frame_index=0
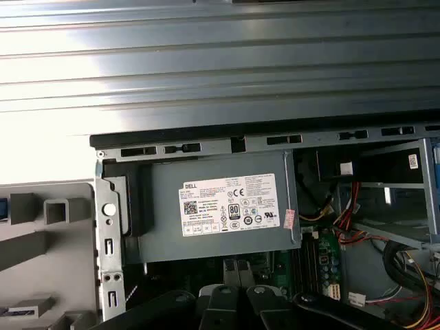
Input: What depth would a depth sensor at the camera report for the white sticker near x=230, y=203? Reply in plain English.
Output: Around 215 millimeters.
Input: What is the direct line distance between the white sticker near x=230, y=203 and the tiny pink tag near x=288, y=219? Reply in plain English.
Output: Around 48 millimeters, point to point.
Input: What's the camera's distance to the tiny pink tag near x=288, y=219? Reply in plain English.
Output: About 216 millimeters.
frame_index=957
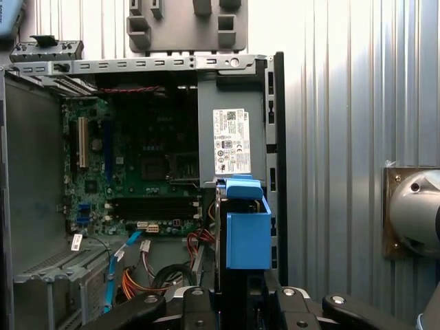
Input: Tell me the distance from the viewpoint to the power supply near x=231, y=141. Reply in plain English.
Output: The power supply near x=231, y=141 sits about 325 millimeters away.
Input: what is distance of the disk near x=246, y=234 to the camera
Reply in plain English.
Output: Somewhere near 117 millimeters.
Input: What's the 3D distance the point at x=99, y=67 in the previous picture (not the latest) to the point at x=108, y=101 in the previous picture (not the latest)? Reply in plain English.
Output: Close to 51 millimeters.
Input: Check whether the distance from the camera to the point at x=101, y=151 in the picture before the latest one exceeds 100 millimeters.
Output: Yes
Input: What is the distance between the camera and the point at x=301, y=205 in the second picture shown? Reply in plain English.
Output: Approximately 481 millimeters.
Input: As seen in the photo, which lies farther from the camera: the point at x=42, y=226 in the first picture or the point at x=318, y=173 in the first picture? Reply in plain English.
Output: It's the point at x=42, y=226 in the first picture.
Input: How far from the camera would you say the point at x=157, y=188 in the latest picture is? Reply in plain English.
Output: It's about 468 millimeters away.
